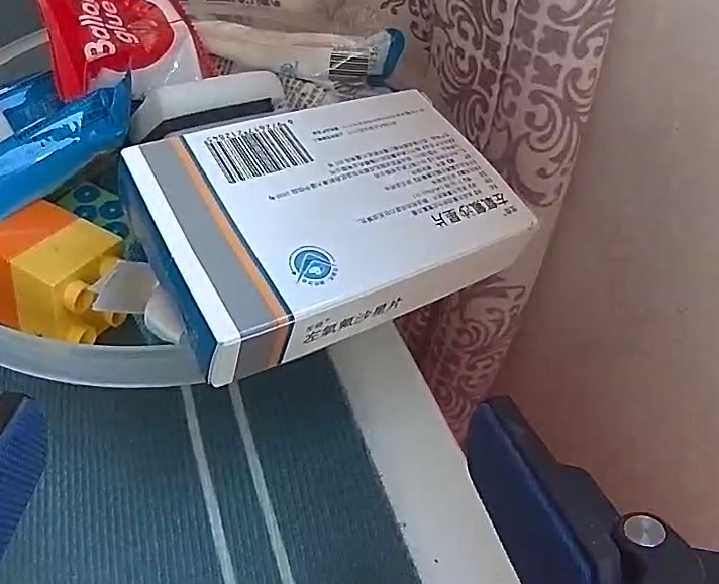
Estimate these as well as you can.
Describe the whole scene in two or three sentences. A shallow round container filled with assorted items, including a medicine box, shiny packets and toy bricks, sits on a striped surface. A patterned curtain hangs behind it beside a plain wall. Dark blue gripper fingers show at the lower left and right edges.
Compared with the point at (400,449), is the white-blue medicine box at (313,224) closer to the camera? Yep
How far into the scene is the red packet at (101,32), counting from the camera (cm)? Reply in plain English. Approximately 19.8 cm.
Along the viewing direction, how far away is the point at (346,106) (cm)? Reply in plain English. The point at (346,106) sits about 18.3 cm away.
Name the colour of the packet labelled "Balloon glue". Red and white
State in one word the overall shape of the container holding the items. Round
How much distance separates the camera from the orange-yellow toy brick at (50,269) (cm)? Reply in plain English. I'd say 16.1 cm.
